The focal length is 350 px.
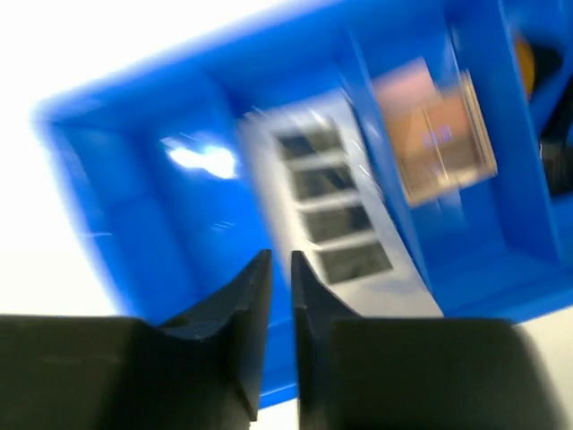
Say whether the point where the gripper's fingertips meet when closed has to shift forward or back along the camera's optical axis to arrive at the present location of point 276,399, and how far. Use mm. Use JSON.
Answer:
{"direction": "forward", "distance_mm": 50}

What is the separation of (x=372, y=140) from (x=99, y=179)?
16.6cm

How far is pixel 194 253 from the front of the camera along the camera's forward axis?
0.878ft

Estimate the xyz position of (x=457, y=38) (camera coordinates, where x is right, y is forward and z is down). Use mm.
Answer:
(109, 234, -116)

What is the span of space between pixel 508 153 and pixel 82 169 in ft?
0.841

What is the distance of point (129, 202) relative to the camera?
22.4 cm

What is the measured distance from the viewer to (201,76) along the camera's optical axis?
0.621 feet

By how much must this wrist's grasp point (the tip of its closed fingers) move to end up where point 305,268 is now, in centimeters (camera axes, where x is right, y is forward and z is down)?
(1.0, -3.2, 0.0)

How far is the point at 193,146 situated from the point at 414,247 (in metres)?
0.167

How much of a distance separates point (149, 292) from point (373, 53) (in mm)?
216

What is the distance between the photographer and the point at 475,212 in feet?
0.861

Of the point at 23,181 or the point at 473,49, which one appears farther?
the point at 23,181

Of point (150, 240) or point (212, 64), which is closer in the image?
point (212, 64)

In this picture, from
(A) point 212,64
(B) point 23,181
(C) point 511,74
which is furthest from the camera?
(B) point 23,181

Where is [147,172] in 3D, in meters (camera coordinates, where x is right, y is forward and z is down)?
(-0.107, 0.255, -0.029)

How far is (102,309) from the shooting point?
0.911 feet

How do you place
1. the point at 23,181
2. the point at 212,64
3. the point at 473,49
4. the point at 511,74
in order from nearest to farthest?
the point at 212,64 < the point at 511,74 < the point at 473,49 < the point at 23,181

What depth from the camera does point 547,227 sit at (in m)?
0.214

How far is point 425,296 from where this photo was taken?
21.3 centimetres

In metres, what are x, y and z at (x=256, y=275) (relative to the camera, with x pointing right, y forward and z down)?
(-0.012, 0.110, 0.020)

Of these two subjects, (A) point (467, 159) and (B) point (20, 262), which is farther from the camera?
(B) point (20, 262)

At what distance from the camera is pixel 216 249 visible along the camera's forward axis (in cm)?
26.7

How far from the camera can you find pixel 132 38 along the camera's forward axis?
244mm

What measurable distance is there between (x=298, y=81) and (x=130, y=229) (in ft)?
0.487

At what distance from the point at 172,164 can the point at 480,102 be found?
218 mm

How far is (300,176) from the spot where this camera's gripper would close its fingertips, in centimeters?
10.1

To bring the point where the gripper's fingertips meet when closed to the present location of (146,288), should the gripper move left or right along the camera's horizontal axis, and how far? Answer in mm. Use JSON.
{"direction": "left", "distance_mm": 83}
